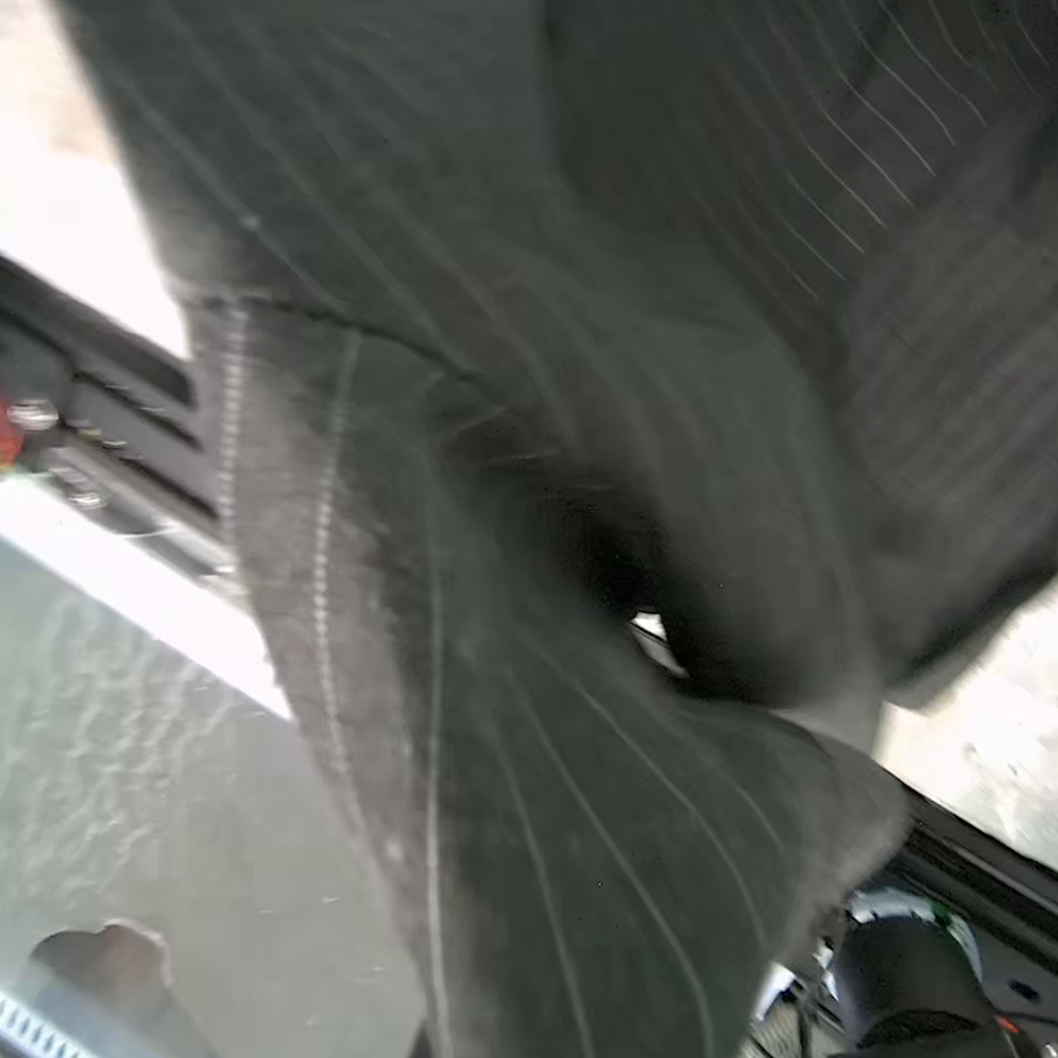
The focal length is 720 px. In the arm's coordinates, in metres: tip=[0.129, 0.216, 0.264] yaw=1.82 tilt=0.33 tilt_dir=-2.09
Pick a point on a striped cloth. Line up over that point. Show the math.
Striped cloth: pixel (859, 335)
Going straight down, the gripper lands at: (639, 497)
Error right in the picture ≈ 0.085 m
Error up in the picture ≈ 0.070 m
Picture right, in the arm's axes = (cos(yaw), sin(yaw)) = (cos(1.82), sin(1.82)) = (-0.247, 0.969)
Picture up, in the arm's axes = (-sin(yaw), cos(yaw)) = (-0.969, -0.247)
Move = error right · picture right + error up · picture up = 0.085 · (-0.247, 0.969) + 0.070 · (-0.969, -0.247) = (-0.089, 0.065) m
Target = tip + move = (0.129, 0.216) + (-0.089, 0.065) = (0.040, 0.281) m
Length of the move = √((-0.089)² + 0.065²) = 0.110 m
Lined up before the move (within 0.02 m)? 0.110 ≥ 0.02, so no
